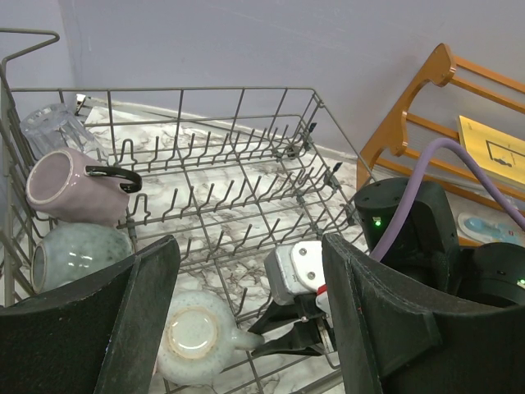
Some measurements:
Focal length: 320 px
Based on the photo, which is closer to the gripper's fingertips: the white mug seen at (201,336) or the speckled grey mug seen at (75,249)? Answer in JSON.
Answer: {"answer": "white mug"}
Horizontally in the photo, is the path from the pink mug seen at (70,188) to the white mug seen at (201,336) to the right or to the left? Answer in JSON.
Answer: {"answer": "right"}
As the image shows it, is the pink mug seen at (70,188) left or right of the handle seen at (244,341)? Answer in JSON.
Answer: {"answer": "left"}
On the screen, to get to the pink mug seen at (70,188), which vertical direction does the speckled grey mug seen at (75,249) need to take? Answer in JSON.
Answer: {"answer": "up"}
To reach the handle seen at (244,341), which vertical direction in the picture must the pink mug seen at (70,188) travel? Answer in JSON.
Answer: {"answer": "down"}
